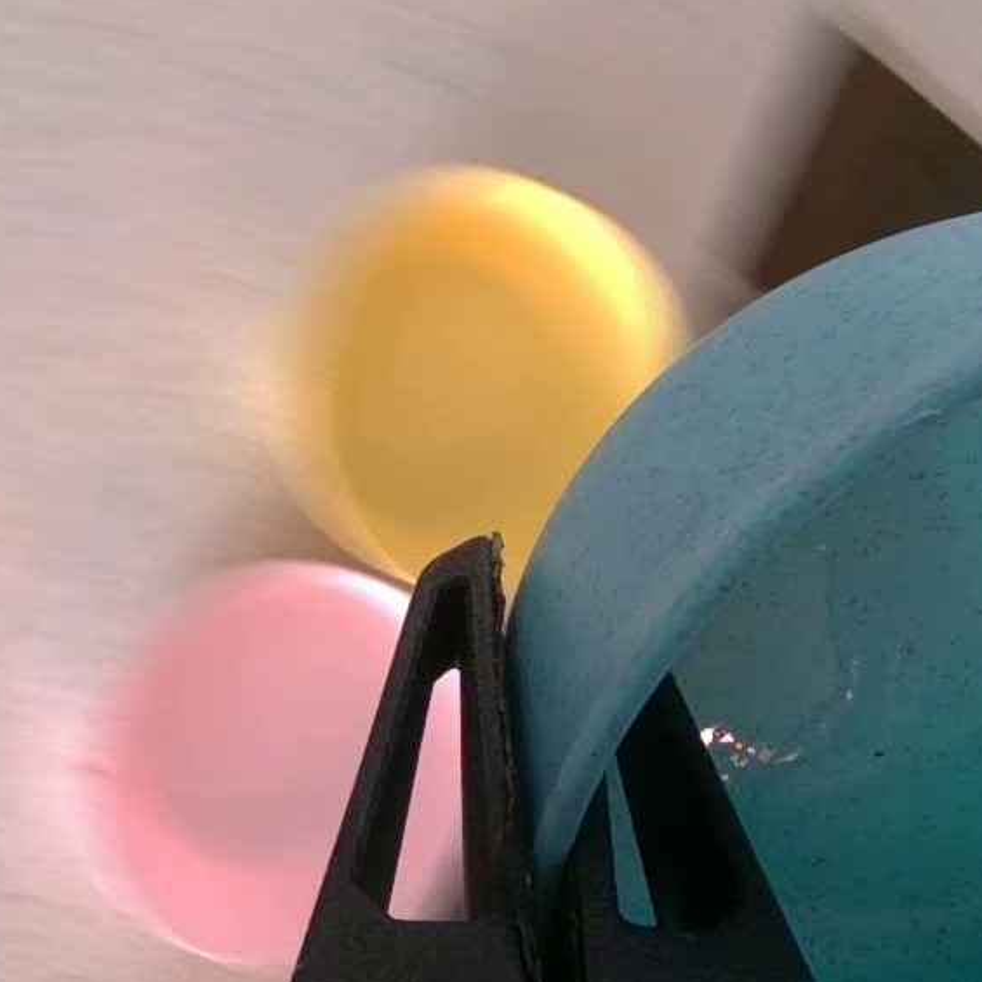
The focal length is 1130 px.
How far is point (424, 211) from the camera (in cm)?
30.7
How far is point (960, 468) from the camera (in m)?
0.139
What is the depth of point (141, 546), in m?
0.340
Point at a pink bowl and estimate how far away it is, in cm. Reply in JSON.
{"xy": [235, 727], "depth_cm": 35.2}
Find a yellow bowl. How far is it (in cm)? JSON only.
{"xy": [491, 324], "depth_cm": 36.3}
